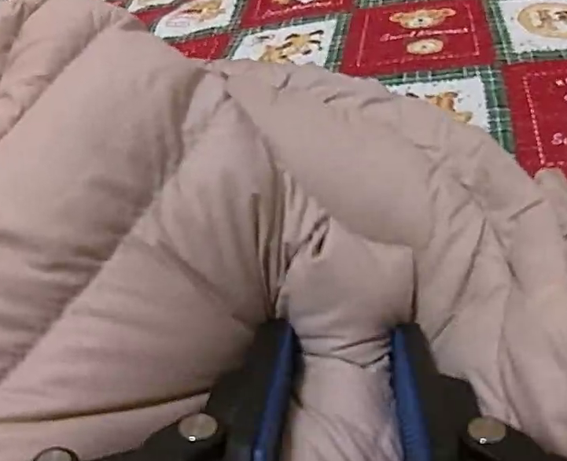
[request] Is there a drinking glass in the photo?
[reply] No, there is no drinking glass in view.
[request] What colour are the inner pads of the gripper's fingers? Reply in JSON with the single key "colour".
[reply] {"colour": "blue"}
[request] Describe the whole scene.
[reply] A two-fingered gripper reaches in from the bottom of the photo and pinches a fold of a puffy, quilted pinkish-beige item. The item lies on a patchwork-patterned fabric with red, white and green squares, some decorated with teddy bears.
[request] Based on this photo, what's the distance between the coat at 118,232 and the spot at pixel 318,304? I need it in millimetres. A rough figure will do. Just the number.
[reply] 49
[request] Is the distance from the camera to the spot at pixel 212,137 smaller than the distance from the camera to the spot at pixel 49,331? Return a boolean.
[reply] false
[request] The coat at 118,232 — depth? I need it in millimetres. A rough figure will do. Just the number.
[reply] 103
